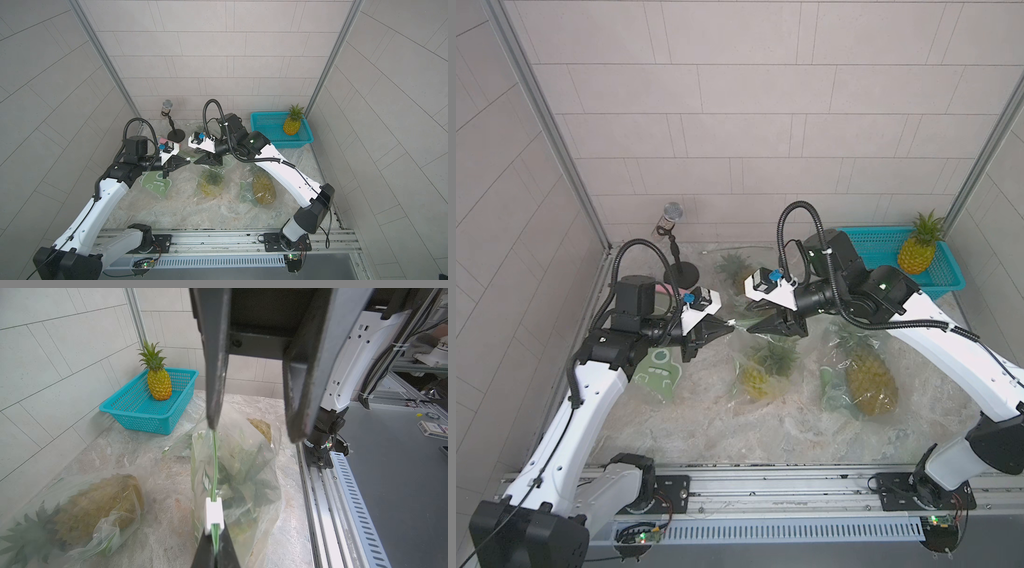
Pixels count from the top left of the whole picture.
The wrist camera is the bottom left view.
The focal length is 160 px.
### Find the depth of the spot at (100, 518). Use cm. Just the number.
27.8

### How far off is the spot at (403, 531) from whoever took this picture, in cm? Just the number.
34.1

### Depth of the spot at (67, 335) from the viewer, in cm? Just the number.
45.9

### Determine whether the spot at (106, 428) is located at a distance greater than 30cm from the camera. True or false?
true

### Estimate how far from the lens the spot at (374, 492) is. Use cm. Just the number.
39.9

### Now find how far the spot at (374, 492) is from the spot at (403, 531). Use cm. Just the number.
8.2

